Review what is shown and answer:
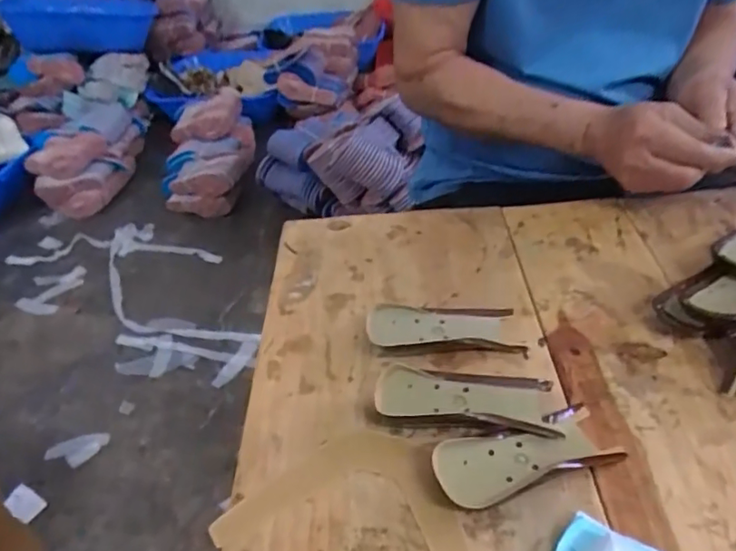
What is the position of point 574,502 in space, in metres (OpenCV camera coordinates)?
(0.129, 0.142, 0.352)

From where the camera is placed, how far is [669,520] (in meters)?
0.34

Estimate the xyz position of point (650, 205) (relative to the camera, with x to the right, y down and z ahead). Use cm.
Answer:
(29.5, -7.3, 59.1)

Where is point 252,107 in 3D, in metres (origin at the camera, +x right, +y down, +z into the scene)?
(-0.498, -0.725, 2.399)

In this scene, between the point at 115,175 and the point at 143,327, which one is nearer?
the point at 143,327

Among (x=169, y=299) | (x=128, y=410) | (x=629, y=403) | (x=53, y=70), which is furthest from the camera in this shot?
(x=53, y=70)

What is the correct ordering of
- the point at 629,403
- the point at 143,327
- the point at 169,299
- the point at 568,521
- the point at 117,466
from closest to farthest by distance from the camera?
the point at 568,521, the point at 629,403, the point at 117,466, the point at 143,327, the point at 169,299

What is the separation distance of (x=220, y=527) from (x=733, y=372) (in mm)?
374

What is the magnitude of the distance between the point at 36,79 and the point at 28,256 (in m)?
0.87

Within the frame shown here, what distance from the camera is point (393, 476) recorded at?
37.2 cm

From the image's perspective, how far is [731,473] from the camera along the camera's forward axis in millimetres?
360

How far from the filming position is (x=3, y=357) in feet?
5.38

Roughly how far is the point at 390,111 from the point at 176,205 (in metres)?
0.79

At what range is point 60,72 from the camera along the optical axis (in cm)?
225.4

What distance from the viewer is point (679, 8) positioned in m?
0.81

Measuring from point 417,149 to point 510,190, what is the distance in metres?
0.83

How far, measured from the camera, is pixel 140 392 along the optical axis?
136.7cm

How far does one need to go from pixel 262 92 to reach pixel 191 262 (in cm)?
87.6

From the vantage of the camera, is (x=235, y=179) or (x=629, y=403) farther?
(x=235, y=179)

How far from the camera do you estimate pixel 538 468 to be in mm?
359

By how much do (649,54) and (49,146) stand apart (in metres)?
1.87

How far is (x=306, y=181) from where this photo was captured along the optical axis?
1791 millimetres
